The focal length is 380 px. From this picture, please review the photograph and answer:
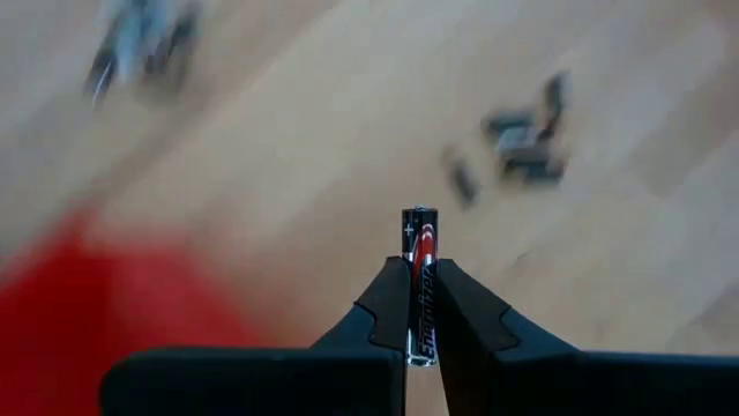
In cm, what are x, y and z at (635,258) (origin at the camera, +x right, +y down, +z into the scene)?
(21.1, 3.7, 29.8)

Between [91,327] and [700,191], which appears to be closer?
[91,327]

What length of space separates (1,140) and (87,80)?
71 mm

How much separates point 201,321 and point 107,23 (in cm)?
22.1

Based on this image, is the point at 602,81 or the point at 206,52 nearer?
the point at 206,52

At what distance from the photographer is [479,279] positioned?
0.945 ft

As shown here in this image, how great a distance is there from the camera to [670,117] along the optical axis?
11.67 inches

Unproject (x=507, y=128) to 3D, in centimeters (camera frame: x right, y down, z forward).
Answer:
(10.3, -6.4, 28.6)

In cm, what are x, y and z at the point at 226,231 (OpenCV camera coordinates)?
(-10.6, 1.4, 27.1)

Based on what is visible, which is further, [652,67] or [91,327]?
[652,67]

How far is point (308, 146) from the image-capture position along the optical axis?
0.274 m

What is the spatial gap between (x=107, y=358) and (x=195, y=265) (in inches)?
3.62

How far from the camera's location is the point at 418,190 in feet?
0.925

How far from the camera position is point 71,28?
0.844 feet

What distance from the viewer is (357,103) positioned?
0.906 feet

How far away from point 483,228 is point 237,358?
0.886ft

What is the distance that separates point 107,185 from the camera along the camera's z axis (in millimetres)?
263

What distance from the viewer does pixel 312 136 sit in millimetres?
274

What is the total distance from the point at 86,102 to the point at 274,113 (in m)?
0.131

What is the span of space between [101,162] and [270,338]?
17.4 cm

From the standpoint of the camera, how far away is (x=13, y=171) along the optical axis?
0.845ft
